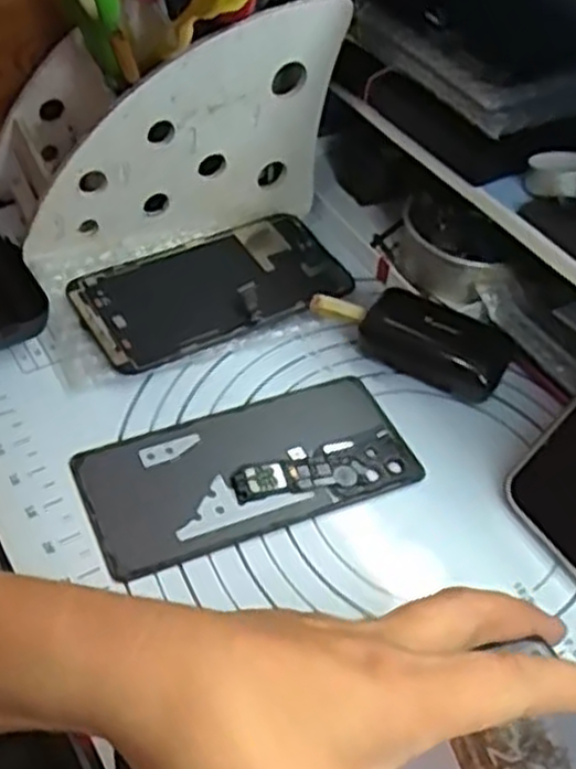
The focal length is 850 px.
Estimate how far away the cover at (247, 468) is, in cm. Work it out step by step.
Opposite edges: (91, 526), (390, 421)
Real size ≈ 15.3 cm
Size in the image = √((390 - 91)² + (526 - 421)²) = 317 px
Distance = focal length · real size / size in the image = 850 · 15.3 / 317 = 41.0 cm
